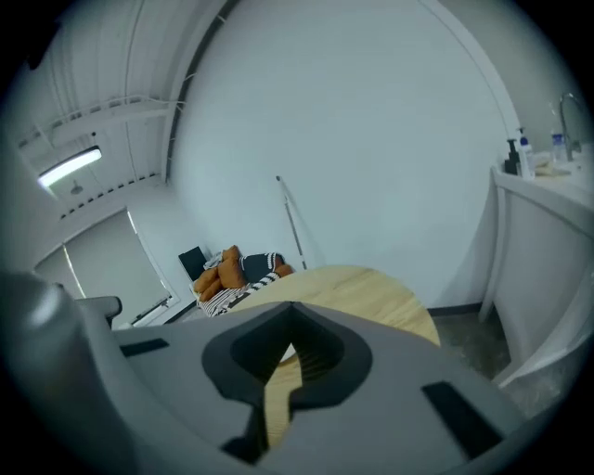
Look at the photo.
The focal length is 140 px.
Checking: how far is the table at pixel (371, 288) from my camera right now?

0.29 metres

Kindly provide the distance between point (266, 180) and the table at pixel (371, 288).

0.84 metres

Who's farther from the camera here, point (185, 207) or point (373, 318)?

point (185, 207)

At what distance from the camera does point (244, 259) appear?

1.47 metres

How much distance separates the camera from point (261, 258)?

1.25 metres

